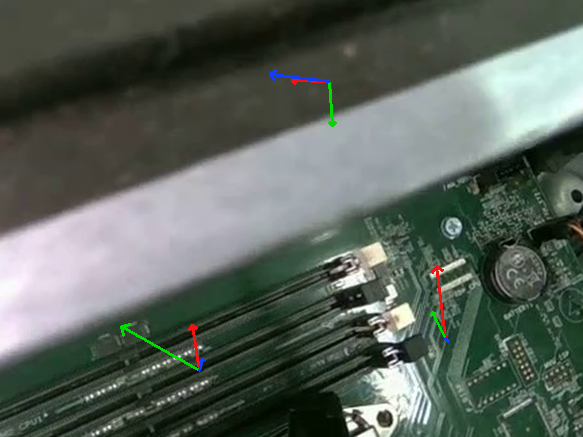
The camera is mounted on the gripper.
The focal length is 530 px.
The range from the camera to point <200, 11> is 1in.
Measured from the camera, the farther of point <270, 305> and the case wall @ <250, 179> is point <270, 305>.
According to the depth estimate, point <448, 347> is 7in from the camera.
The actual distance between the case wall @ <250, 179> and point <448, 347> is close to 7in.
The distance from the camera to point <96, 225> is 1in.
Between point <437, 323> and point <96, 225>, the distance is 7in.
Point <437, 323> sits 7in from the camera.
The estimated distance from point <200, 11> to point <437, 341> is 7in.
